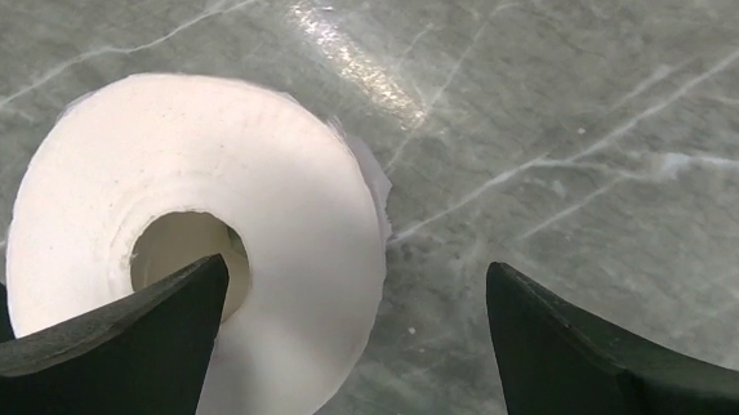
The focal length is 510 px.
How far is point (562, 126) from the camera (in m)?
0.241
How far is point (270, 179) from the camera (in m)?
0.140
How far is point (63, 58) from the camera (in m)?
0.235
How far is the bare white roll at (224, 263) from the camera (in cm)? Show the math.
Physical size ≈ 10.7 cm
Edges: (44, 142), (359, 355)
Size in pixels = √((359 − 44)² + (355 − 142)²) = 380 px
Distance from the camera = focal length × physical size / size in pixels = 510 × 10.7 / 380 = 14.4 cm
